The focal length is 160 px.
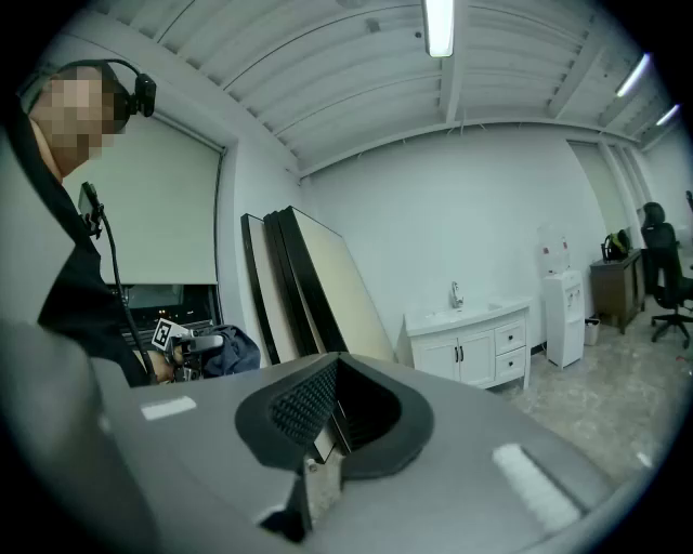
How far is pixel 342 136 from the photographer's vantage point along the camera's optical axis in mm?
1601

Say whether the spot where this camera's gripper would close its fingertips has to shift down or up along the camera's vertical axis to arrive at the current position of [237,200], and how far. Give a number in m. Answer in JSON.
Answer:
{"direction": "up", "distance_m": 0.569}

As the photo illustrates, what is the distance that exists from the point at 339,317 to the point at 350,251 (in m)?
0.996

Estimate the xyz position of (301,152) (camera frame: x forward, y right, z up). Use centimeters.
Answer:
(171.9, -52.9, 149.5)

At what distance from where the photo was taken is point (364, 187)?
1.757 metres

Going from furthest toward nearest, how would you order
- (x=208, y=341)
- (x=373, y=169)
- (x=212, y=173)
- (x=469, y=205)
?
(x=373, y=169), (x=469, y=205), (x=212, y=173), (x=208, y=341)

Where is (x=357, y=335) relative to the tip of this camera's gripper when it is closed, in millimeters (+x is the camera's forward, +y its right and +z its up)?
(936, 96, -368)

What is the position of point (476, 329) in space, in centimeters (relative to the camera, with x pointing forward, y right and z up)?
(96.8, 96.9, -41.6)

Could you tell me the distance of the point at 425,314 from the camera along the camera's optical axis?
149.3 cm

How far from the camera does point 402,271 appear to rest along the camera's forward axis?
160.5 cm

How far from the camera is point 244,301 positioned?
884 millimetres

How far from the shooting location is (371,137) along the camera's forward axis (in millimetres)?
1547

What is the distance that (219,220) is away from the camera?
1.003m

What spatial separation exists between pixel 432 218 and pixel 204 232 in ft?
6.522

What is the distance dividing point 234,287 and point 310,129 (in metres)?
1.765

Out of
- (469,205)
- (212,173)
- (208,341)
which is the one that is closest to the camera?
(208,341)

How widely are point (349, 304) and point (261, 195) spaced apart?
3.847 feet

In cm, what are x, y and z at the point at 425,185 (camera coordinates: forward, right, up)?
(154.0, 87.0, 94.3)

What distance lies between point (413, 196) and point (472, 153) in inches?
38.18

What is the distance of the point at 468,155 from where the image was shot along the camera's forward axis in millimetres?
1366

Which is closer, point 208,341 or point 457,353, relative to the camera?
point 208,341

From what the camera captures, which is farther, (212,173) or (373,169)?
(373,169)

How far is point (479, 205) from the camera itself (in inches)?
53.09

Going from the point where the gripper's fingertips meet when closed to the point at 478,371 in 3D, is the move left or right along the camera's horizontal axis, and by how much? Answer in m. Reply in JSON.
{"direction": "right", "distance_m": 1.039}

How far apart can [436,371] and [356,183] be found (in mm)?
2043

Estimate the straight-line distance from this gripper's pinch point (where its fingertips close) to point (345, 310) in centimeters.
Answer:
97.2

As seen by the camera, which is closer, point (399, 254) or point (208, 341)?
point (208, 341)
